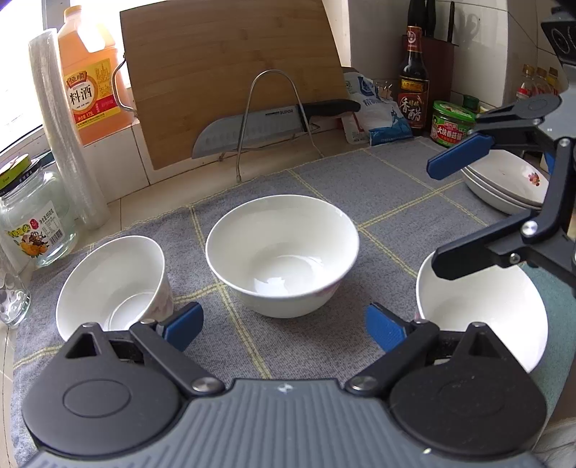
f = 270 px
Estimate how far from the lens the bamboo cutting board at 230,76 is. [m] 0.324 m
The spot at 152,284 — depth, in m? 0.221 m
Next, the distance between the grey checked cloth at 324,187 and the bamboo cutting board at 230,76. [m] 0.209 m
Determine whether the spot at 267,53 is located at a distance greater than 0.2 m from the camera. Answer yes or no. yes
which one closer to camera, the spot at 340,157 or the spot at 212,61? the spot at 212,61
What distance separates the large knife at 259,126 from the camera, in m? 0.361 m
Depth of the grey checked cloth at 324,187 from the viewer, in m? 0.346 m
